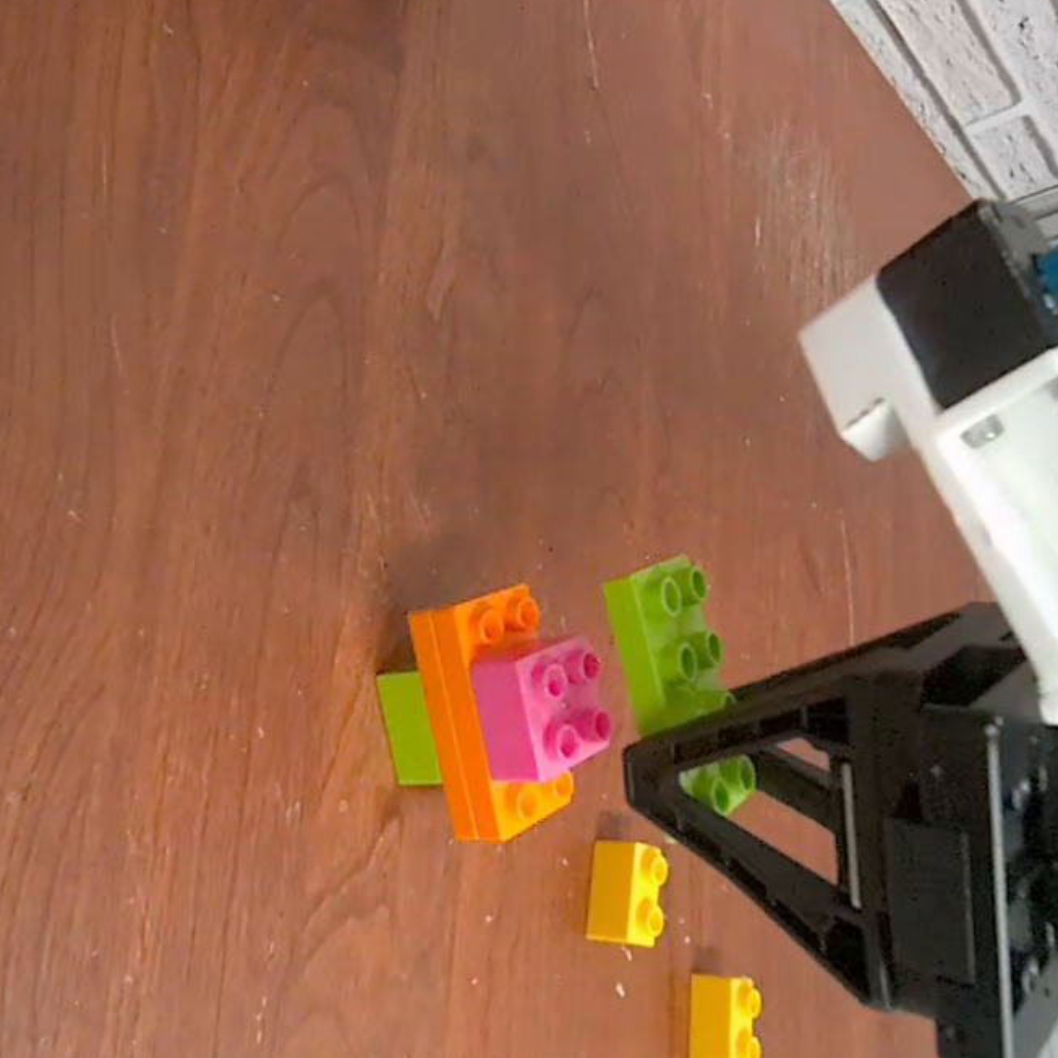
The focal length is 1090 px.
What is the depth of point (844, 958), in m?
0.24
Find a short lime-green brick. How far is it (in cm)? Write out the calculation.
Pixel: (410, 723)
Edges: (396, 671), (421, 788)
Apparent size = √((421 - 396)² + (788 - 671)²) = 120 px
Actual size ≈ 3.4 cm
Depth = focal length × actual size / apparent size = 1090 × 3.4 / 120 = 30.9 cm
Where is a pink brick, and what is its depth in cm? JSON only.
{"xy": [545, 708], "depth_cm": 30.4}
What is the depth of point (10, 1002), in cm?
24.0
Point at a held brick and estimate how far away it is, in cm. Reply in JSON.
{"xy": [671, 648], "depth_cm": 30.1}
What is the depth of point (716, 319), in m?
0.52
